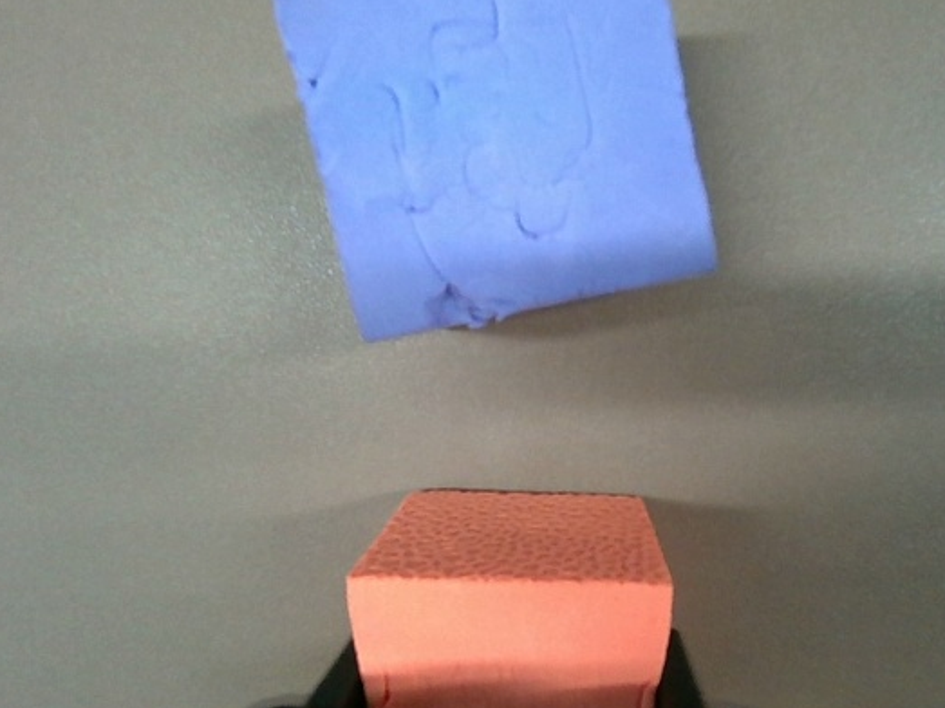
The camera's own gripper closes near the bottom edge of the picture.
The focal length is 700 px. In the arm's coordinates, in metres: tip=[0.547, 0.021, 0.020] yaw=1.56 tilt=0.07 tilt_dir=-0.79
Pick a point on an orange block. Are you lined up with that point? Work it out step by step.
Orange block: pixel (512, 642)
Spot straight below the gripper: (518, 687)
Error right in the image ≈ 0.004 m
Error up in the image ≈ 0.026 m
Image right, in the arm's axes = (cos(yaw), sin(yaw)) = (cos(1.56), sin(1.56)) = (0.011, 1.000)
Image up, in the arm's axes = (-sin(yaw), cos(yaw)) = (-1.000, 0.011)
Move = error right × image right + error up × image up = 0.004 × (0.011, 1.000) + 0.026 × (-1.000, 0.011) = (-0.026, 0.004) m
Goal = tip + move = (0.547, 0.021) + (-0.026, 0.004) = (0.521, 0.025) m
Length of the move = √((-0.026)² + 0.004²) = 0.026 m
Lined up (within 0.02 m)? 0.026 ≥ 0.02, so no
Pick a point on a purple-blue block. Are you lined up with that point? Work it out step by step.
Purple-blue block: pixel (505, 145)
Spot straight below the gripper: (518, 687)
Error right in the image ≈ 0.006 m
Error up in the image ≈ 0.113 m
Image right, in the arm's axes = (cos(yaw), sin(yaw)) = (cos(1.56), sin(1.56)) = (0.011, 1.000)
Image up, in the arm's axes = (-sin(yaw), cos(yaw)) = (-1.000, 0.011)
Move = error right × image right + error up × image up = 0.006 × (0.011, 1.000) + 0.113 × (-1.000, 0.011) = (-0.113, 0.007) m
Goal = tip + move = (0.547, 0.021) + (-0.113, 0.007) = (0.434, 0.028) m
Length of the move = √((-0.113)² + 0.007²) = 0.113 m
Lined up (within 0.02 m)? 0.113 ≥ 0.02, so no
